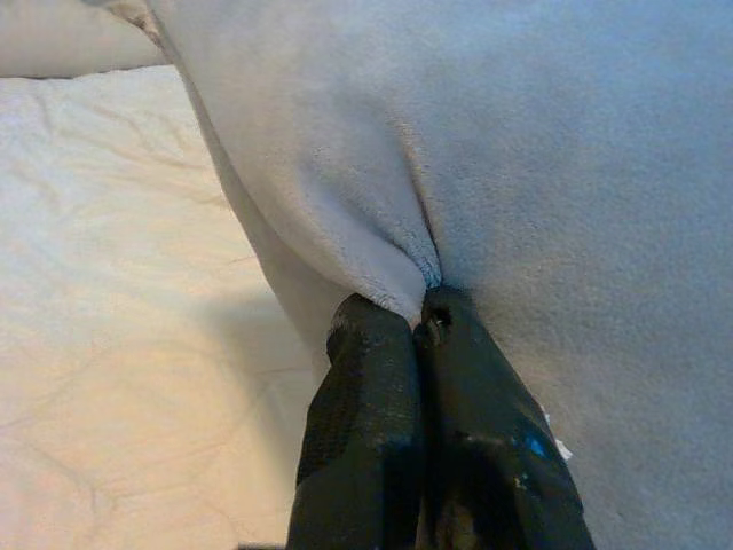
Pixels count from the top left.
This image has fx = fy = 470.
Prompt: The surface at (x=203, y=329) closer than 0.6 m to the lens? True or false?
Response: true

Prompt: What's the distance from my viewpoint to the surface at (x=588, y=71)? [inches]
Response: The camera is 3.3 in from the surface at (x=588, y=71).

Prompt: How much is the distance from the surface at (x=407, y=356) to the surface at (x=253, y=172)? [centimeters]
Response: Around 5.7 cm.

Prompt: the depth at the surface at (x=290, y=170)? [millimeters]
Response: Looks like 93 mm.

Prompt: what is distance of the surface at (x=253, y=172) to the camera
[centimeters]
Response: Somewhere near 10.3 cm.

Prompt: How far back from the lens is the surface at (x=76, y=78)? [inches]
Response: About 32.1 in from the camera.

